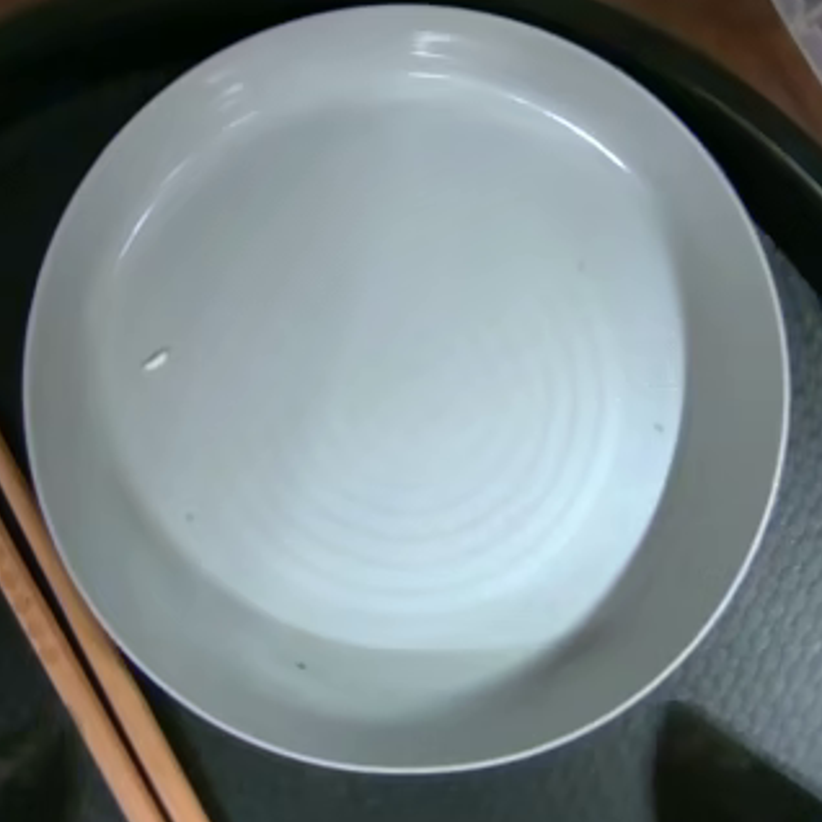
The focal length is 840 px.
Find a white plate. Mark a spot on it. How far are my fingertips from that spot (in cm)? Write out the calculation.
Where the fingertips would meet: pixel (359, 751), depth ≈ 9.5 cm
White plate: pixel (404, 391), depth ≈ 22.3 cm
Forward = object depth − fingertip depth = 22.3 − 9.5 = 12.8 cm
Right of the fingertips ≈ 1.1 cm
Down from the fingertips ≈ -5.0 cm
Total distance = √(forward² + right² + down²) = √(12.8² + 1.1² + (-5.0)²) = 13.8 cm
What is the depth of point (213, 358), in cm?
21.8
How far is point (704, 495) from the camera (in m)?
0.23
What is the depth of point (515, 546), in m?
0.23
